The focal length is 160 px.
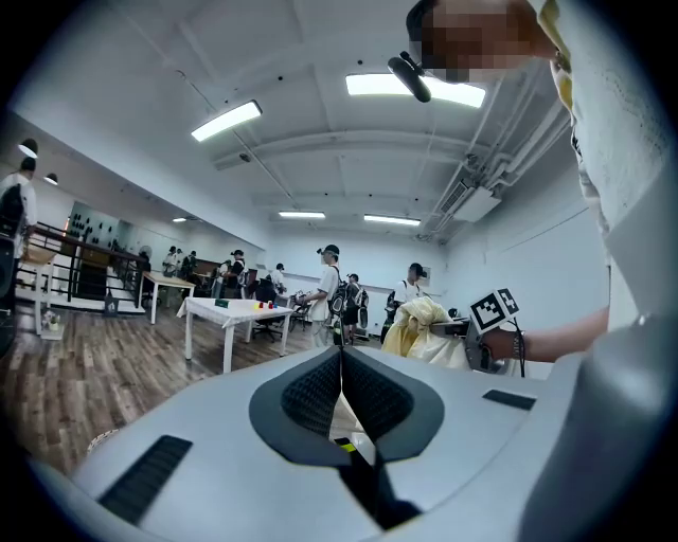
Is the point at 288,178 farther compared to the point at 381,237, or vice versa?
the point at 381,237

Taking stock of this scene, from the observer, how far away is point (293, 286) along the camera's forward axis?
5.741 metres

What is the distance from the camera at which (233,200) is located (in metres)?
4.051

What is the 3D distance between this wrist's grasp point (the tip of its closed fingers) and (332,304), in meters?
1.804

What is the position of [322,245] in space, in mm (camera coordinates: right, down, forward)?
(-597, -888, 5680)

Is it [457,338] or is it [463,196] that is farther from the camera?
[463,196]

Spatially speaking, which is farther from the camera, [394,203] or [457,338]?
[394,203]

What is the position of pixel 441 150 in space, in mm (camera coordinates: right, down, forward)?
(1758, -2054, 2090)

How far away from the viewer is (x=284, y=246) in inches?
236.39

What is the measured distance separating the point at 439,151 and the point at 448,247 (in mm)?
3244

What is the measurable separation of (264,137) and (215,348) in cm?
404.7

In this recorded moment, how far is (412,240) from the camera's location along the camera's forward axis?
16.428 ft

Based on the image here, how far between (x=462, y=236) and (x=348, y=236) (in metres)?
3.583

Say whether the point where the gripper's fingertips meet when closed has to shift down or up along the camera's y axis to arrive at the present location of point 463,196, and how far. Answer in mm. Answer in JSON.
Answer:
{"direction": "up", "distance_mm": 1380}

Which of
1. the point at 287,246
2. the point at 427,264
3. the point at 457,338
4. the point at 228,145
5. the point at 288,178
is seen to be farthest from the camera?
the point at 287,246

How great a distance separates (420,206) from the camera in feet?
12.748

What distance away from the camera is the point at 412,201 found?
375.5 cm

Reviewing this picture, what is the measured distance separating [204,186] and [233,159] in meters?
1.010

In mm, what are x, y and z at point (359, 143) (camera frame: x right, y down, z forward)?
(370, -2286, 2428)

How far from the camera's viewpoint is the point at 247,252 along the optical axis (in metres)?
5.776

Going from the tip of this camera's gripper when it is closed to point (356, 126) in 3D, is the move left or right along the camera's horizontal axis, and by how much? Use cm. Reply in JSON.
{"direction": "right", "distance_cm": 28.6}

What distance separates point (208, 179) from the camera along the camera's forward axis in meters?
3.056

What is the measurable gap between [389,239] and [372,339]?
3274 millimetres

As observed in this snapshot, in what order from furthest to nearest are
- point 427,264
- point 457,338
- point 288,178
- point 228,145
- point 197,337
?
point 427,264 → point 288,178 → point 228,145 → point 197,337 → point 457,338

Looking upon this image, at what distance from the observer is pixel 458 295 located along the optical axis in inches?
141.14

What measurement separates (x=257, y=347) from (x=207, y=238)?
250.27 inches

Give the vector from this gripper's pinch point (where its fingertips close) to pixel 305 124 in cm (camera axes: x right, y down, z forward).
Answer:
(-60.9, -266.6, 213.0)
